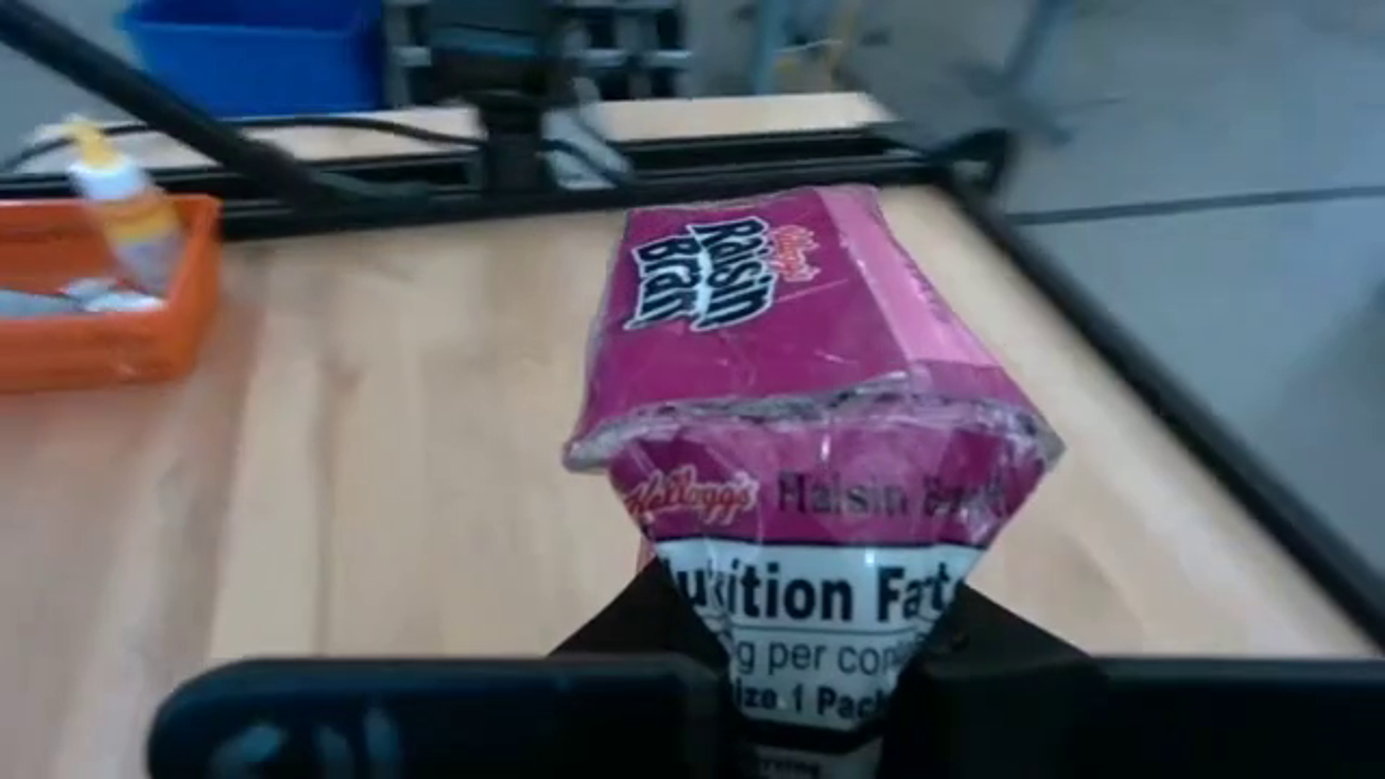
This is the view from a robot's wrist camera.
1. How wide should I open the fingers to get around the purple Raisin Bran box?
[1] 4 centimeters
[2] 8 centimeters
1
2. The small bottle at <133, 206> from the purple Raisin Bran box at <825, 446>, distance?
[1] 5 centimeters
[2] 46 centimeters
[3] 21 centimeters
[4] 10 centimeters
2
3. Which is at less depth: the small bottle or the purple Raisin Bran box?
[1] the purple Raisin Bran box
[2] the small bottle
1
